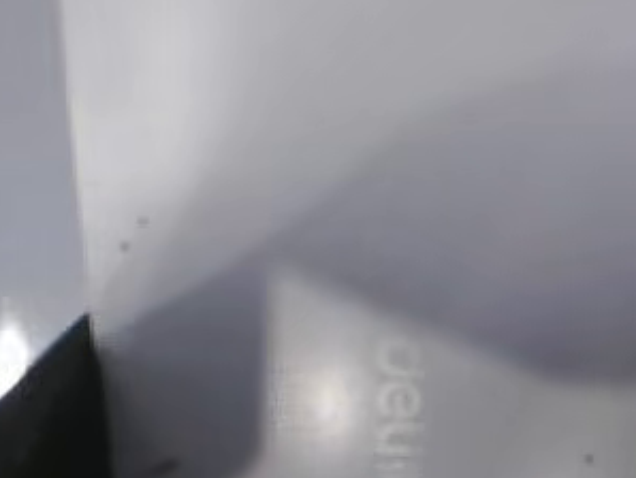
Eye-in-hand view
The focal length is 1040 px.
how far away is the eraser seen at (x=408, y=109) from the camera in this shot
Answer: 0.091 metres.
camera to the surface at (x=54, y=255) longer than camera to the surface at (x=551, y=86)?
Answer: Yes.
Checking: how far is the eraser seen at (x=408, y=109) from the surface at (x=26, y=444)?
Answer: 0.042 metres.
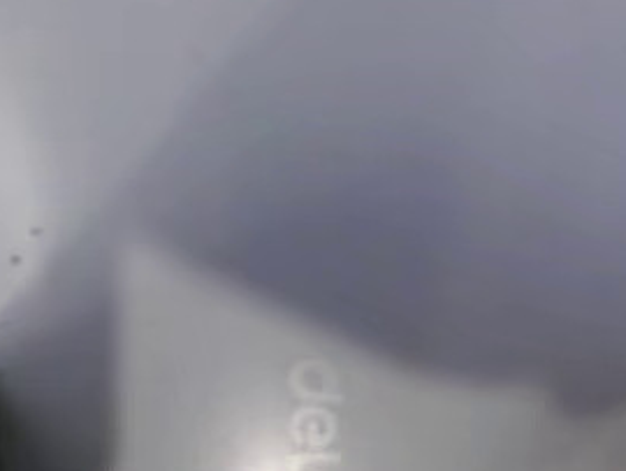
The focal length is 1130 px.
how far away is the eraser seen at (x=325, y=114) from the camera in this shot
Answer: 0.091 metres.
Checking: how far is the surface at (x=606, y=135) from the eraser seen at (x=325, y=114)?
Answer: 0.023 metres.
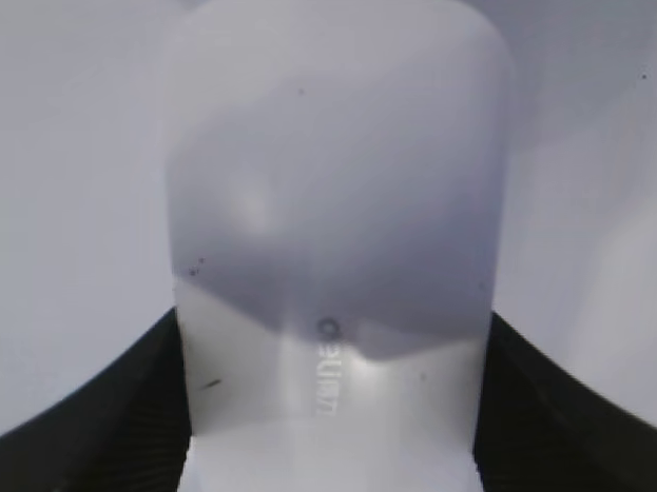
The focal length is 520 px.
how far away is the eraser seen at (x=332, y=207) from the camera in this shot
Answer: 0.091 metres.
Checking: how far is the surface at (x=423, y=195) from the eraser seen at (x=332, y=207)?
Answer: 0.016 metres.
